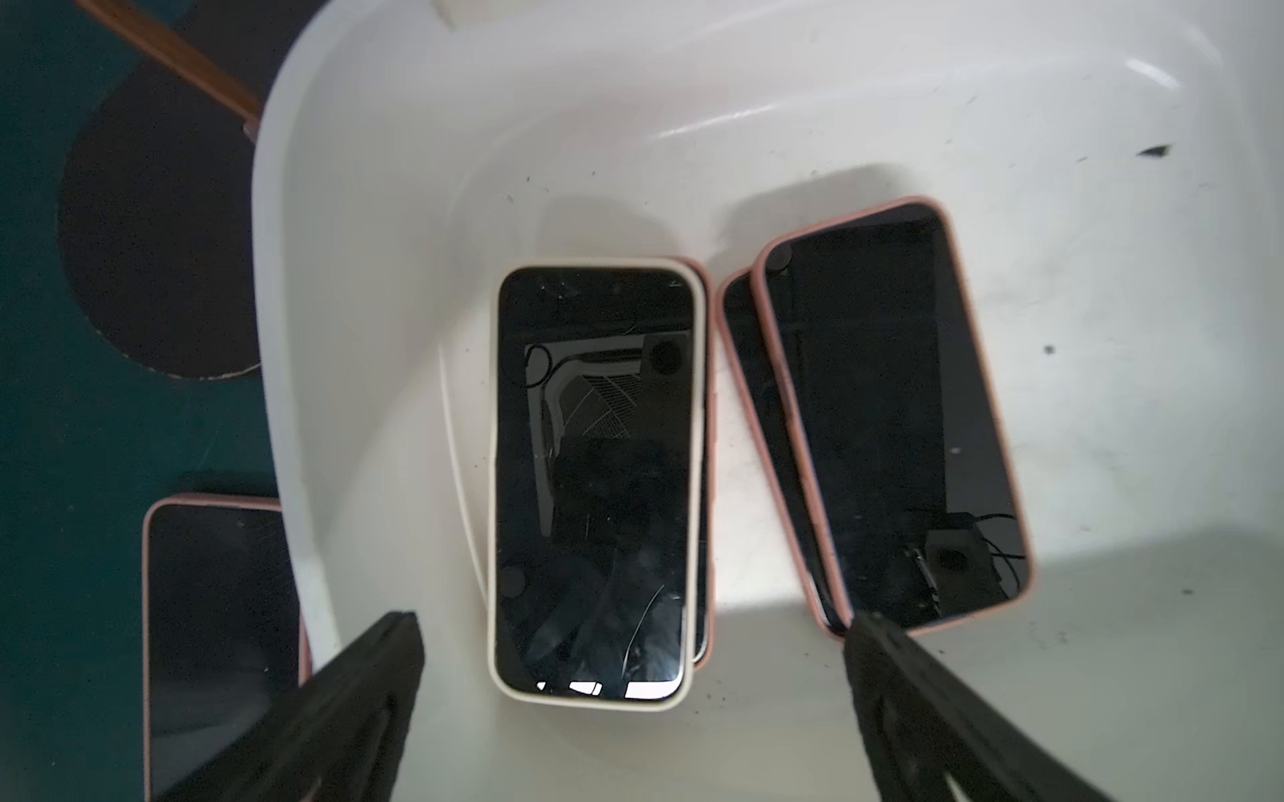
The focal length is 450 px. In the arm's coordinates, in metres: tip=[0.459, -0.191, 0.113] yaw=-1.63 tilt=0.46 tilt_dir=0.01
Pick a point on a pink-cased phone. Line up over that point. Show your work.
Pink-cased phone: pixel (826, 553)
Going straight down, the gripper lands at: (641, 539)
Error right in the image ~ 0.069 m
Error up in the image ~ -0.009 m
Image right, in the arm's axes = (cos(yaw), sin(yaw)) = (cos(-1.63), sin(-1.63)) = (-0.059, -0.998)
Image up, in the arm's axes = (-sin(yaw), cos(yaw)) = (0.998, -0.059)
Move = error right * image right + error up * image up = 0.069 * (-0.059, -0.998) + (-0.009) * (0.998, -0.059) = (-0.013, -0.068) m
New position = tip + move = (0.459, -0.191) + (-0.013, -0.068) = (0.446, -0.259) m
Distance to move = sqrt((-0.013)**2 + (-0.068)**2) = 0.069 m
Already lined up (within 0.02 m)? 0.069 >= 0.02, so no
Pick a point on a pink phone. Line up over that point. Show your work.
Pink phone: pixel (858, 288)
Going straight down, the gripper lands at: (641, 539)
Error right in the image ~ 0.078 m
Error up in the image ~ 0.083 m
Image right, in the arm's axes = (cos(yaw), sin(yaw)) = (cos(-1.63), sin(-1.63)) = (-0.059, -0.998)
Image up, in the arm's axes = (-sin(yaw), cos(yaw)) = (0.998, -0.059)
Move = error right * image right + error up * image up = 0.078 * (-0.059, -0.998) + 0.083 * (0.998, -0.059) = (0.078, -0.083) m
New position = tip + move = (0.459, -0.191) + (0.078, -0.083) = (0.537, -0.274) m
Distance to move = sqrt(0.078**2 + (-0.083)**2) = 0.114 m
Already lined up (within 0.02 m)? 0.114 >= 0.02, so no
